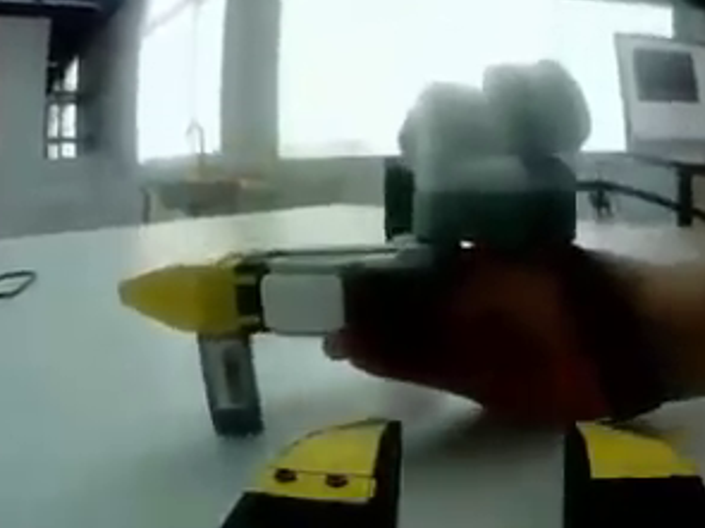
The camera is separated from the spot at (412,479) by 20.3cm.
In camera coordinates, the spot at (483,278) has a depth of 20.0cm.
The image puts the spot at (106,51) at a depth of 447.4cm.
From where the picture was taken, the spot at (515,440) is about 22.0cm away.
Depth-wise, of the spot at (627,8) and the spot at (558,82), the nearer is the spot at (558,82).
